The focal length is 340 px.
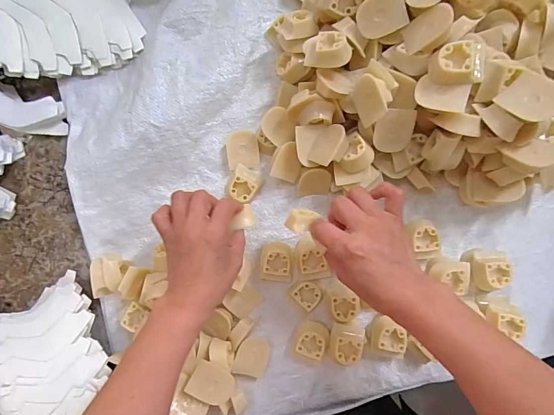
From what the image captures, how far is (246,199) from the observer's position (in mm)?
415

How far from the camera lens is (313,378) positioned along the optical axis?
419 mm

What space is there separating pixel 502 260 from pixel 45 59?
23.92 inches

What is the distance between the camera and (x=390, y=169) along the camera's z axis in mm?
398

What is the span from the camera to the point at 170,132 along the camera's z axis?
0.41 metres

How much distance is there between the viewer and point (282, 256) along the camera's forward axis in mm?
396

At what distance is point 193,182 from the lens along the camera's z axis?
17.10 inches

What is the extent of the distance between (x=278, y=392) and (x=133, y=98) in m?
0.41

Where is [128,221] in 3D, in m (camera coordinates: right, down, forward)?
(-0.190, 0.018, 0.425)

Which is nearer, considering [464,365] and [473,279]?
[464,365]

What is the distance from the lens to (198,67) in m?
0.42

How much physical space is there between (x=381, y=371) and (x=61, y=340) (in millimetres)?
385

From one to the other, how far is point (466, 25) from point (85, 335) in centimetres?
53.1

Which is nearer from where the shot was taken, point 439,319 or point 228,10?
point 439,319

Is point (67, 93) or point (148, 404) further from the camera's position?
point (67, 93)

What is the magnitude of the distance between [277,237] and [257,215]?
3.9 centimetres

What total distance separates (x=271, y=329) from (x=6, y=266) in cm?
35.8

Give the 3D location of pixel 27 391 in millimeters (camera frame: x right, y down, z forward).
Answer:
(-282, 208, 369)

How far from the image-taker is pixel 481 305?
41.3 centimetres

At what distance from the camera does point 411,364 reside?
0.42 meters

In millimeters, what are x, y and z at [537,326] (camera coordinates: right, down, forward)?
(310, 143, 418)
